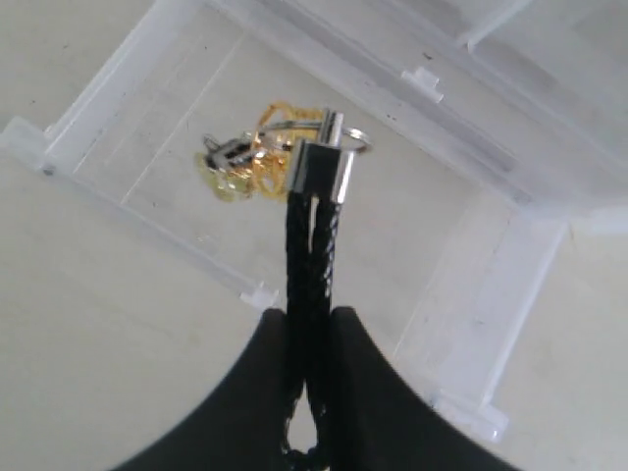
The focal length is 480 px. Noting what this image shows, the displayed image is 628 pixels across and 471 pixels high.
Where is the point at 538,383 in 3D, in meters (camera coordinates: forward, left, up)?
(0.409, -0.189, -0.141)

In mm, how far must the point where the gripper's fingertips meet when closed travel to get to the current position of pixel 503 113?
233

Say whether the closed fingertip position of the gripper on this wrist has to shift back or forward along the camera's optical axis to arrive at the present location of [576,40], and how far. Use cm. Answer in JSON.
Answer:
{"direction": "forward", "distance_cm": 11.1}

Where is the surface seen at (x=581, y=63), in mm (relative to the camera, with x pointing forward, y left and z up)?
(241, -133, 75)

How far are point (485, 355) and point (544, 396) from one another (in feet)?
0.21

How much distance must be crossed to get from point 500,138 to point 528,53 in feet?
0.28

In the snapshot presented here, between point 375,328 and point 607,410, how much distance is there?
227 millimetres

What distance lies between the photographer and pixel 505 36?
24.4 centimetres

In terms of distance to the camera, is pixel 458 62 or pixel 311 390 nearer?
pixel 311 390

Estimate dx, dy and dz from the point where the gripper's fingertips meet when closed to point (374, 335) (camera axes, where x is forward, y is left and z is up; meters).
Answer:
(0.257, -0.049, -0.062)

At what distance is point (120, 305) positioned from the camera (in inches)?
13.09

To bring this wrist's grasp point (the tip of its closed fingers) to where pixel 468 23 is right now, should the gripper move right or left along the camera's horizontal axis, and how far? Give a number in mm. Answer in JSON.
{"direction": "right", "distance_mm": 78}

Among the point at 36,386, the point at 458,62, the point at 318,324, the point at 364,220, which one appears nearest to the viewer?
the point at 318,324

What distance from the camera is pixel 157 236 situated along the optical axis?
34.6cm

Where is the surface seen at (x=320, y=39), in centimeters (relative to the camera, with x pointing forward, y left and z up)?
(33.5, -0.6, 12.1)

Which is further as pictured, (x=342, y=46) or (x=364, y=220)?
(x=364, y=220)

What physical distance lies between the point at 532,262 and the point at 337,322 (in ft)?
1.21

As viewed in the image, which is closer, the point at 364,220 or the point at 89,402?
the point at 89,402

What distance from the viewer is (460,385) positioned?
0.39 meters

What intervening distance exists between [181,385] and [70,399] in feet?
0.23

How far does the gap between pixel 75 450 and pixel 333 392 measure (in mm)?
306

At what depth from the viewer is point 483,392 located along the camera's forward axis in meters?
0.40

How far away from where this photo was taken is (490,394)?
1.300 ft

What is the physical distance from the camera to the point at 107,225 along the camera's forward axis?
1.109 feet

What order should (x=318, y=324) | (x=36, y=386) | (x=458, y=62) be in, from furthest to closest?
(x=36, y=386) > (x=458, y=62) > (x=318, y=324)

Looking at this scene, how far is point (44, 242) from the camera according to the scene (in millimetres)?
326

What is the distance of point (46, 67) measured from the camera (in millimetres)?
343
